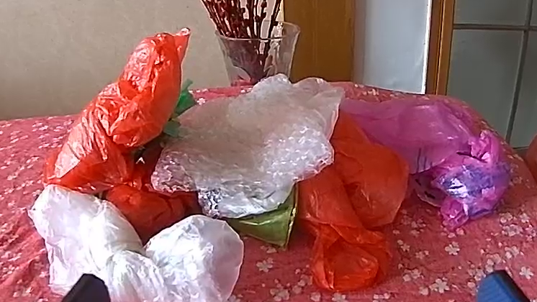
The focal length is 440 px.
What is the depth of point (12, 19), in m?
0.86
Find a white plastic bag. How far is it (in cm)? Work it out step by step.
Position in the image: (245, 149)
Edge pixels: (154, 187), (335, 119)
Apparent span = √((335 - 154)² + (187 - 119)²) = 193 px
Actual span ≈ 13.2 cm
Depth = focal length × actual span / apparent span = 440 × 13.2 / 193 = 30.1 cm
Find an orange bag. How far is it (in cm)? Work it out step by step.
Position in the image: (353, 197)
Edge pixels: (298, 192), (395, 215)
Apparent span = √((395 - 298)² + (215 - 192)²) = 100 px
Actual span ≈ 7.1 cm
Depth = focal length × actual span / apparent span = 440 × 7.1 / 100 = 31.2 cm
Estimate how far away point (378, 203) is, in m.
0.31
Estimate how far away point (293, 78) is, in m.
1.03
